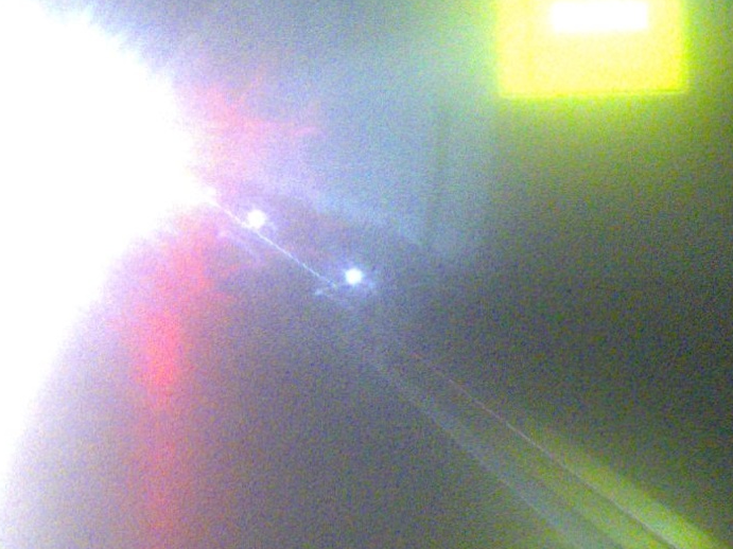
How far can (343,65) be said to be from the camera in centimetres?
3333

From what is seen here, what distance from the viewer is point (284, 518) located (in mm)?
33383

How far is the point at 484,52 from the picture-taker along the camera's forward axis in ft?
109

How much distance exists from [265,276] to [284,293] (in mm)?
256

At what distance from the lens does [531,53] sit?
33.3 meters

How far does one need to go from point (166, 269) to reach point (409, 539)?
3.65 metres

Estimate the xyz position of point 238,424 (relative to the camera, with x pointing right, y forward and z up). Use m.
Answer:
(-1.17, 33.32, -1.36)

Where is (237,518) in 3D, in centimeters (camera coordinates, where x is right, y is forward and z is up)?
(-119, 3337, -222)

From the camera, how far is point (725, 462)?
33417 mm

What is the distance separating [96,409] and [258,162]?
3.09m

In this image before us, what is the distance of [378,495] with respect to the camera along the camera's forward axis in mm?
33286

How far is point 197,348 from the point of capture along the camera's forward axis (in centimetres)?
3331

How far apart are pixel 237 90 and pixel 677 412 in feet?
16.3

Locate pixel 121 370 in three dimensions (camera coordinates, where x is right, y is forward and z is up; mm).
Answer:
(-2139, 31778, -834)

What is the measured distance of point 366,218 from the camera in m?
33.4

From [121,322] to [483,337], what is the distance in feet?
11.9

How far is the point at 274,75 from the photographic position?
3336 cm

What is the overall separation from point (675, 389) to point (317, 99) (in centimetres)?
417
